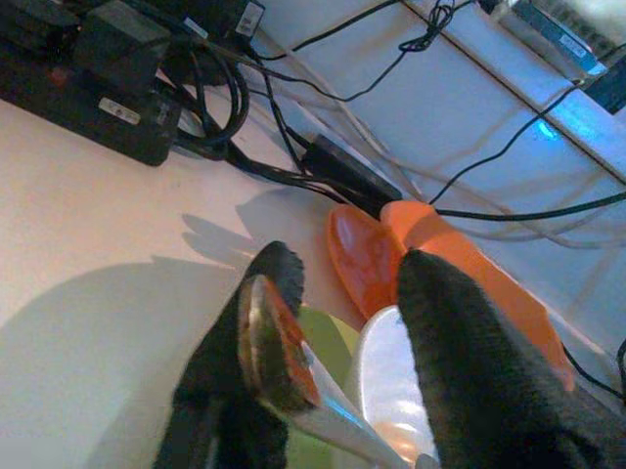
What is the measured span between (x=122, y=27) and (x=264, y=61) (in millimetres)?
273

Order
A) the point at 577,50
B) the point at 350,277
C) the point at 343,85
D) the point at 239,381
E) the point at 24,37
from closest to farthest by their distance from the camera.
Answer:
the point at 239,381, the point at 24,37, the point at 350,277, the point at 577,50, the point at 343,85

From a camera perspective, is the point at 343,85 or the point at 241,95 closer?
the point at 241,95

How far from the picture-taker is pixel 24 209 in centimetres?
19.3

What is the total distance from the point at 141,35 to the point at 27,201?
11.7cm

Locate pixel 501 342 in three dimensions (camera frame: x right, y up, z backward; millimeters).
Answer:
(30, -17, -64)

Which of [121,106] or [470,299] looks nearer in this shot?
[470,299]

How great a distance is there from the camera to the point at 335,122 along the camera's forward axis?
0.488 m

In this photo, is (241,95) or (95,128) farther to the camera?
(241,95)

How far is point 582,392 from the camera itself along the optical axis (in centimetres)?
47.4

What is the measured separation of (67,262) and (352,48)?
0.391 meters

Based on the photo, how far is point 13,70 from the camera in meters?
0.228

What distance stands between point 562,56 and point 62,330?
0.460m

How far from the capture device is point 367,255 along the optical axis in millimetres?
326

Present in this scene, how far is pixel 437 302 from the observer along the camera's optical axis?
0.254ft

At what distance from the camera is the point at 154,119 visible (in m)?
0.270

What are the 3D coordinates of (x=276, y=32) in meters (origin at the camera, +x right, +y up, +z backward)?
(-0.048, 0.249, -0.469)

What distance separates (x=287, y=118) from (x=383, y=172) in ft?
0.448

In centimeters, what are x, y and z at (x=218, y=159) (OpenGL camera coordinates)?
(-8.4, 6.9, -33.9)

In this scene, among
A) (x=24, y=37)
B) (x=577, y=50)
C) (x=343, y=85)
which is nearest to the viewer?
(x=24, y=37)

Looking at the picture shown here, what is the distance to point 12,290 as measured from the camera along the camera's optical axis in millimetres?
161

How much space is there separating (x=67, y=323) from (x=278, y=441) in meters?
0.141

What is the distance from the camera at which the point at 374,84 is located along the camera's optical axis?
18.25 inches
